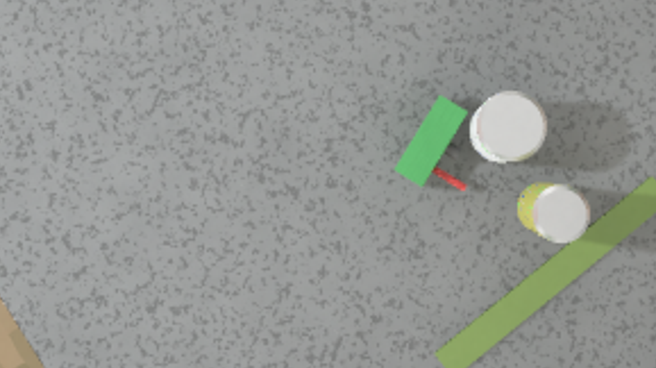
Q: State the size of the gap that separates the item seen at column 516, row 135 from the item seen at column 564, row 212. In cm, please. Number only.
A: 3.2
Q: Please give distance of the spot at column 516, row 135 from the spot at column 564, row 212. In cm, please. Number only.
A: 8.3
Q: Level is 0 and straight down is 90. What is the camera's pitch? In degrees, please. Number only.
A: 84
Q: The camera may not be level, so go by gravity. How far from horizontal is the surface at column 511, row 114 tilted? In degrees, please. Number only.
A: 0
